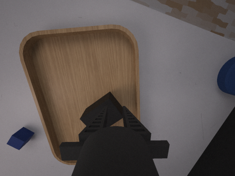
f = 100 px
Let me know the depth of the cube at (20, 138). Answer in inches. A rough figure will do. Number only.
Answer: 9
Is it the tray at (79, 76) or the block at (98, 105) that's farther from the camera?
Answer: tray
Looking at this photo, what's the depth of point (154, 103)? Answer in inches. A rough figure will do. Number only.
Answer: 10
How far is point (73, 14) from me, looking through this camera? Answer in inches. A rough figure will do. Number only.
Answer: 7
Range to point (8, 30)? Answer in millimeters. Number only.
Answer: 192
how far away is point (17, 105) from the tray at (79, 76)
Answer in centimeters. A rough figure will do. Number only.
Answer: 17
